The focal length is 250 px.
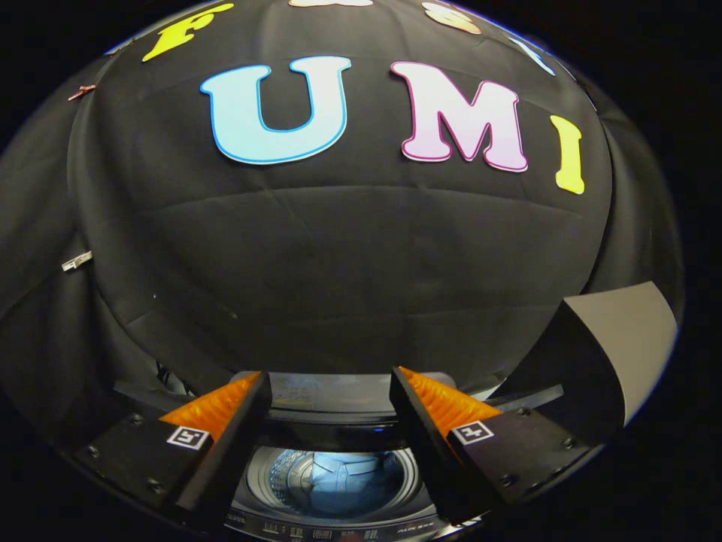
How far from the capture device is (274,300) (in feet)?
1.989

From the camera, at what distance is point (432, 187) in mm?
517

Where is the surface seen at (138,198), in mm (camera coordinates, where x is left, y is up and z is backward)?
(545, 223, -402)

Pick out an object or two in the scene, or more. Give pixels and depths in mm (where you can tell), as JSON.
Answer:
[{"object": "grey curved panel", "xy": [625, 339]}, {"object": "light blue shirt", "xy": [343, 482]}, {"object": "top-loading washing machine", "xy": [332, 523]}, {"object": "black cloth wall", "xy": [324, 263], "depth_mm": 575}]

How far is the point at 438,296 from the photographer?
66.4 centimetres

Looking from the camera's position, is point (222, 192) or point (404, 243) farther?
point (404, 243)

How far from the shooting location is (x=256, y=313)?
619mm

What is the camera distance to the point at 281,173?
0.459m

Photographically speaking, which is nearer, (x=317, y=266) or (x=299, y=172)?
(x=299, y=172)

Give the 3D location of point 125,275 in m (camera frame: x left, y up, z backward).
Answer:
(0.671, -0.006, -0.465)

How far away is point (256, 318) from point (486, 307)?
2.282ft

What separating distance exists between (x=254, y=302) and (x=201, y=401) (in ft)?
1.808

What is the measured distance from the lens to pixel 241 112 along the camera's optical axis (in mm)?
369

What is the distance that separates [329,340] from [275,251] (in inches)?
13.49

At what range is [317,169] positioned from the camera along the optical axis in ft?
1.535

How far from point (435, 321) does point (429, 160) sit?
1.670 feet

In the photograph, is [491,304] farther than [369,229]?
Yes

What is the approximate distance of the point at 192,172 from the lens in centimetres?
41.3
